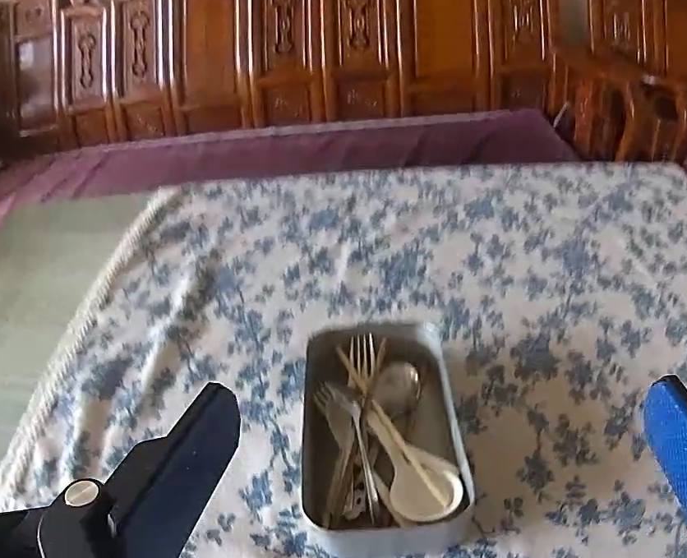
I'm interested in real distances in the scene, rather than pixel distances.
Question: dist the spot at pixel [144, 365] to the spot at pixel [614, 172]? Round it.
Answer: The Euclidean distance from the spot at pixel [144, 365] to the spot at pixel [614, 172] measures 81 centimeters.

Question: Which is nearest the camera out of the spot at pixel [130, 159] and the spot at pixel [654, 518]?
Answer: Between the spot at pixel [130, 159] and the spot at pixel [654, 518], the lens is nearest to the spot at pixel [654, 518].

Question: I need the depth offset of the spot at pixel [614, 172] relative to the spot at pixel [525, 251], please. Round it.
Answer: The range offset of the spot at pixel [614, 172] beyond the spot at pixel [525, 251] is 17 centimeters.

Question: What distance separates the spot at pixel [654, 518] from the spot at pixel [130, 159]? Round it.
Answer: The actual distance between the spot at pixel [654, 518] and the spot at pixel [130, 159] is close to 148 centimeters.

